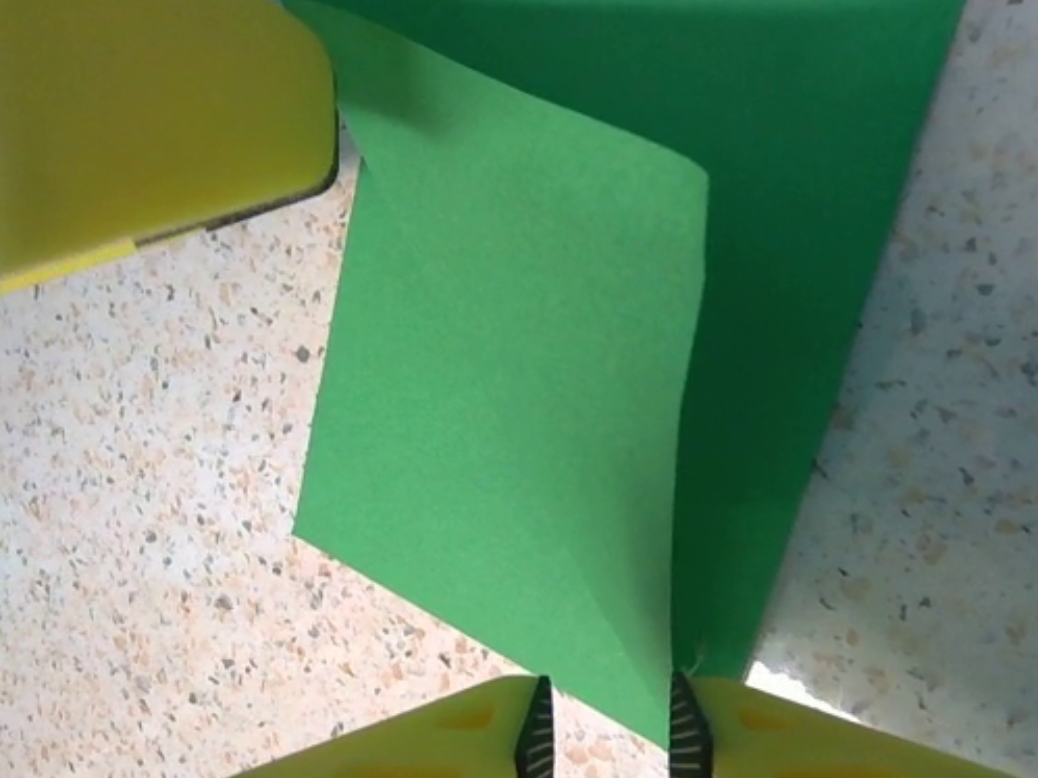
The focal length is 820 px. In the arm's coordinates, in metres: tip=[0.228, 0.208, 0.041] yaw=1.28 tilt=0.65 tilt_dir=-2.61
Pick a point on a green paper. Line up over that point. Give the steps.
Green paper: at (764, 219)
Spot straight below the gripper: (721, 636)
Gap right in the image: about 0.008 m
Gap up in the image: about 0.061 m
Image right, in the arm's axes = (cos(yaw), sin(yaw)) = (cos(1.28), sin(1.28)) = (0.287, 0.958)
Image up, in the arm's axes = (-sin(yaw), cos(yaw)) = (-0.958, 0.287)
Move = gap right * image right + gap up * image up = 0.008 * (0.287, 0.958) + 0.061 * (-0.958, 0.287) = (-0.056, 0.025) m
New position = tip + move = (0.228, 0.208) + (-0.056, 0.025) = (0.172, 0.233) m
Distance to move = sqrt((-0.056)^2 + 0.025^2) = 0.061 m
Already lined up (within 0.02 m)? 0.061 >= 0.02, so no
